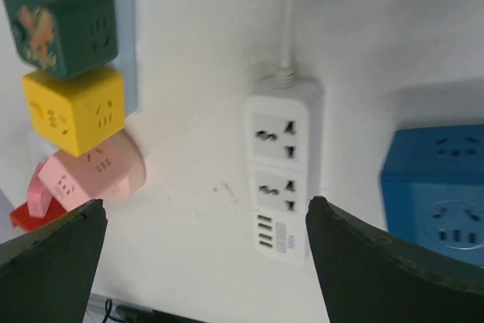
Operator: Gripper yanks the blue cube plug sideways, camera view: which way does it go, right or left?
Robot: left
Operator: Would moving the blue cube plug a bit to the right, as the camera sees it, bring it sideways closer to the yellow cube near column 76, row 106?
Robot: no
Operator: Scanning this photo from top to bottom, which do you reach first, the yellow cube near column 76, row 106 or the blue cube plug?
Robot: the yellow cube
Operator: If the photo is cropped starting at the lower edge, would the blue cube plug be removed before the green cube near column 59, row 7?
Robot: yes
